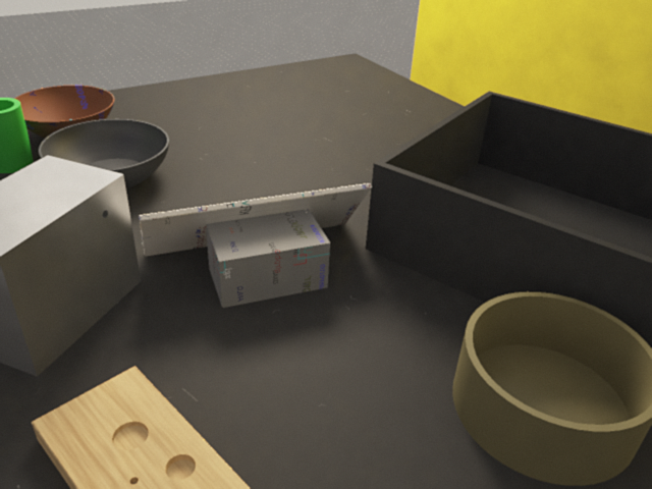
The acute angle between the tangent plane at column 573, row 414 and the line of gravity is 90 degrees.
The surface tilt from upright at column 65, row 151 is 37 degrees.
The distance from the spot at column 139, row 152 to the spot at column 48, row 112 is 5 inches.
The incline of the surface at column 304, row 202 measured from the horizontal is 55 degrees.
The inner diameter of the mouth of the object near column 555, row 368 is 4 inches.
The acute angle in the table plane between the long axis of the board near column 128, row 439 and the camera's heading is 46 degrees.
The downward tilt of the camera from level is 34 degrees.
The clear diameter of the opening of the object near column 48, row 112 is 4 inches.
